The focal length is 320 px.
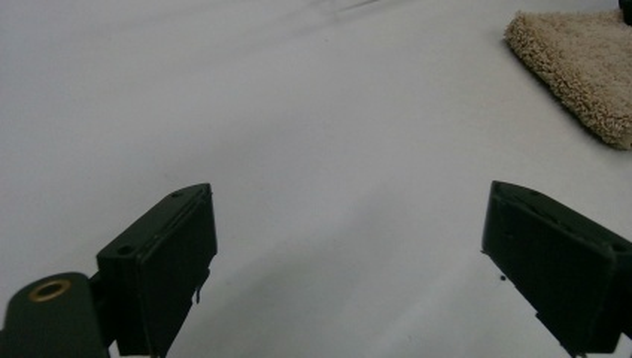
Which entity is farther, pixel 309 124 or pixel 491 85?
pixel 491 85

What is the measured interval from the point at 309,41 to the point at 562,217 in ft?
0.66

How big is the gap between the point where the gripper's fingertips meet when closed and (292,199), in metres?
0.04

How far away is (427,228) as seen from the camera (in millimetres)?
151

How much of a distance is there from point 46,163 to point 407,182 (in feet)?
0.57

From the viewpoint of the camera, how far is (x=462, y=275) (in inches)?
5.48

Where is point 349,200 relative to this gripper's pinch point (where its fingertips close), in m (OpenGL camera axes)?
(0.006, -0.003, -0.042)

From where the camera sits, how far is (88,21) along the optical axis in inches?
8.55

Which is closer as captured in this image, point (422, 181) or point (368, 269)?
point (368, 269)

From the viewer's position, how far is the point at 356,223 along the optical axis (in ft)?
0.49

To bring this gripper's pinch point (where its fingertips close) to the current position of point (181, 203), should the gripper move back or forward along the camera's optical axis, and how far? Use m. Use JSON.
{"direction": "back", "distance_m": 0.033}

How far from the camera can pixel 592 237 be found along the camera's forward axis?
2.51 inches

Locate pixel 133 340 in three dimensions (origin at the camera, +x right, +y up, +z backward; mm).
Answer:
(-36, -32, -64)

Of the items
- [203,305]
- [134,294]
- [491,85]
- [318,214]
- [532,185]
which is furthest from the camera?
[491,85]

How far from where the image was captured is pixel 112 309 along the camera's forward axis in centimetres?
6.2

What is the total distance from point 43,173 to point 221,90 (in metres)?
0.10

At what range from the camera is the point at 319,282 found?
0.429 ft

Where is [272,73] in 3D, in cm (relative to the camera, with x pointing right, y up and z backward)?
(-2.8, 6.7, -20.5)

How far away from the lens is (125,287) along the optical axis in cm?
6.1

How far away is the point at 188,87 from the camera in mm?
190

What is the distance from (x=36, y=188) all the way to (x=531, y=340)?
217 millimetres

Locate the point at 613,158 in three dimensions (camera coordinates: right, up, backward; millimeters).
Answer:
(177, 12, -191)

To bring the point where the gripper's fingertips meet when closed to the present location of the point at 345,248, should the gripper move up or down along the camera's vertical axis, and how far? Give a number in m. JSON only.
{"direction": "down", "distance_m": 0.023}

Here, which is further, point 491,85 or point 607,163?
point 491,85

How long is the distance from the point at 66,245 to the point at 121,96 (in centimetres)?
9.0

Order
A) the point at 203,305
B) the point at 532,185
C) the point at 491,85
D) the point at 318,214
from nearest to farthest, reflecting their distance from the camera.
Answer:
the point at 203,305 < the point at 318,214 < the point at 532,185 < the point at 491,85

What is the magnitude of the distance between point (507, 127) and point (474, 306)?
119mm
